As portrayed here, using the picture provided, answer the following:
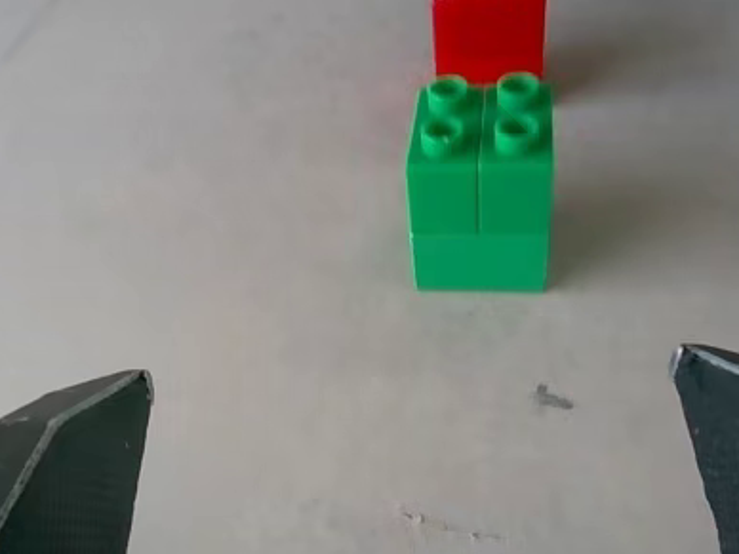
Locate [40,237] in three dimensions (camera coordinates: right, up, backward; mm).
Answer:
(-95, 12, -218)

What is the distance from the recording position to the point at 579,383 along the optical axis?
0.160 m

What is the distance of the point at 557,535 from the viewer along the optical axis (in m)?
0.135

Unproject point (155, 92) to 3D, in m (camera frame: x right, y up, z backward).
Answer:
(-0.075, 0.064, -0.267)

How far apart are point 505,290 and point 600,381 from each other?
1.30 inches

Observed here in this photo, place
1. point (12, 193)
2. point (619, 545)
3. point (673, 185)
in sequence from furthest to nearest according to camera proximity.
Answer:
point (12, 193)
point (673, 185)
point (619, 545)

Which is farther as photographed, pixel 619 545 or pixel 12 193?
pixel 12 193

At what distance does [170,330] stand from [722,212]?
13.9 centimetres

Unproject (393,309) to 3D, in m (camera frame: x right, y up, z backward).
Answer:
(0.006, -0.008, -0.181)

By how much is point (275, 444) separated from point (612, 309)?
0.082 m

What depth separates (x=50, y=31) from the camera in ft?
1.028

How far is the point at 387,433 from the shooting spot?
0.512 feet

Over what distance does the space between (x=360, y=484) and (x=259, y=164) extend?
114mm

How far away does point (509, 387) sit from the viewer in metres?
0.161

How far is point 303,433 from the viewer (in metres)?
0.158

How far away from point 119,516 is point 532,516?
8.3 centimetres

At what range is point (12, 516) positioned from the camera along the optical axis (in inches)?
2.44

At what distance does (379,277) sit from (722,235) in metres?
0.083

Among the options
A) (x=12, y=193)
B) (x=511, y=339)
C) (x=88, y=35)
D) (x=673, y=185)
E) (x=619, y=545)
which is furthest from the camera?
(x=88, y=35)

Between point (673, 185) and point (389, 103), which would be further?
point (389, 103)

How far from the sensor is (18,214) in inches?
8.97

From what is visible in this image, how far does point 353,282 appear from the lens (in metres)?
0.189

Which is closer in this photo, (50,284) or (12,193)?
(50,284)
